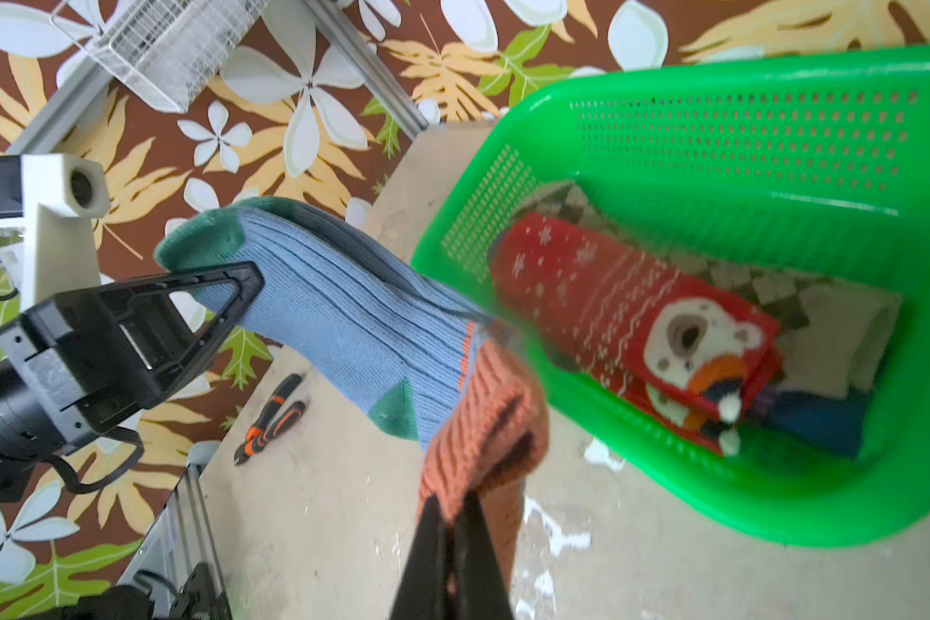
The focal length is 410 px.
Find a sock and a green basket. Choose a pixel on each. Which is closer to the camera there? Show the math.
Sock: pixel (383, 329), depth ≈ 21.6 cm
Green basket: pixel (844, 164), depth ≈ 27.9 cm
Depths: 21.6 < 27.9
Closer: sock
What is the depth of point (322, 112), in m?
0.73
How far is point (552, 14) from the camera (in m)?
0.46
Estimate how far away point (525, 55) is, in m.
0.54
